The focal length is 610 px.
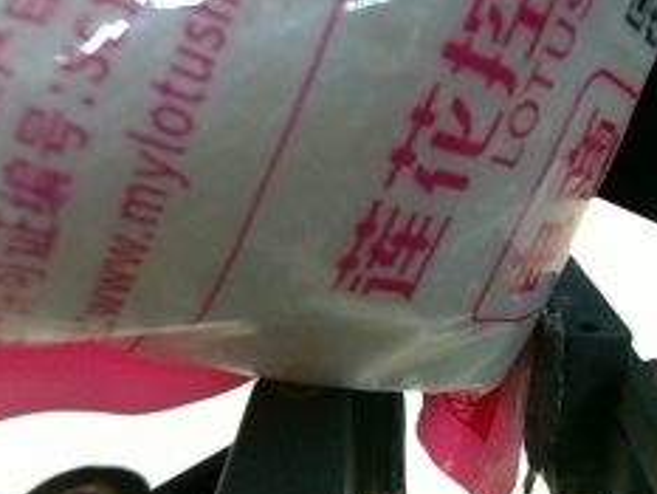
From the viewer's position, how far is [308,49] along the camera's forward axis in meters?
0.04

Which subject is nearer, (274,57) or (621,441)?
(274,57)

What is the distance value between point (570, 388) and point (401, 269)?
30mm

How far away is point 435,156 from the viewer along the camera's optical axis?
0.05 m

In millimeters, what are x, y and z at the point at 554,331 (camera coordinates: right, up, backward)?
(28, -10, -72)

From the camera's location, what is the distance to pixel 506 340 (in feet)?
0.22

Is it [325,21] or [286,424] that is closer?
[325,21]

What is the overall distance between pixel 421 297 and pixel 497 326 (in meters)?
0.01

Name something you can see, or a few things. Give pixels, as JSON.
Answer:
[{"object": "clear plastic bag", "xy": [229, 117]}]

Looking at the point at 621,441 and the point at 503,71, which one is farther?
the point at 621,441

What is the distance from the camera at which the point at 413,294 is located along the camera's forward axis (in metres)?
0.06

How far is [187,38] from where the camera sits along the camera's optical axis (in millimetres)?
45

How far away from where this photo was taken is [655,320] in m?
0.26

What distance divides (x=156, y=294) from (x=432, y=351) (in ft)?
0.10

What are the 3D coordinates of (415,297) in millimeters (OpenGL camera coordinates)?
(9, -5, -61)

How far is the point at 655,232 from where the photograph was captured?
0.33 meters

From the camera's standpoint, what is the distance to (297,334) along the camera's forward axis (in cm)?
6.2
